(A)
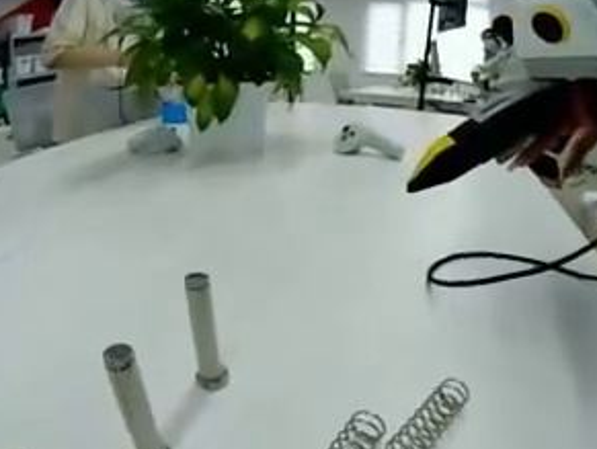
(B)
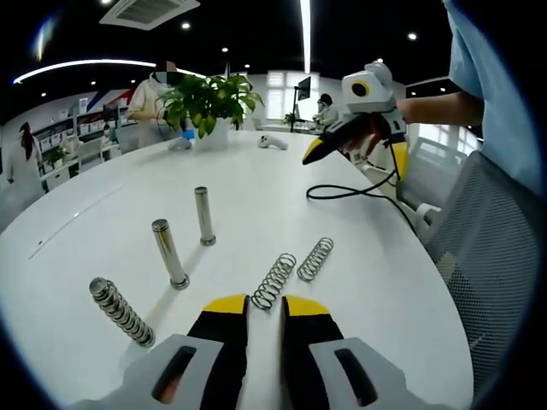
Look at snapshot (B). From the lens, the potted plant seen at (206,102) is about 513 millimetres away.
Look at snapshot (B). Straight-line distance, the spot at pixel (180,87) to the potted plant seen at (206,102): 127 millimetres.
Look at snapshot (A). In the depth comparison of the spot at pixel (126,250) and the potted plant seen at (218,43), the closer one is the spot at pixel (126,250).
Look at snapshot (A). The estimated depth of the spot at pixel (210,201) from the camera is 495 millimetres.
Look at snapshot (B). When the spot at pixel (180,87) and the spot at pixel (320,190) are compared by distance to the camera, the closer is the spot at pixel (320,190).
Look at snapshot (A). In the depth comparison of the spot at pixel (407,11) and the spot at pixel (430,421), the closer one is the spot at pixel (430,421).
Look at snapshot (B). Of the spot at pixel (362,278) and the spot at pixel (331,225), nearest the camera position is the spot at pixel (362,278).
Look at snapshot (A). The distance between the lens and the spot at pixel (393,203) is 476 millimetres.
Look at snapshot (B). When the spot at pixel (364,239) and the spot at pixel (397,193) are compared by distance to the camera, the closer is the spot at pixel (364,239).
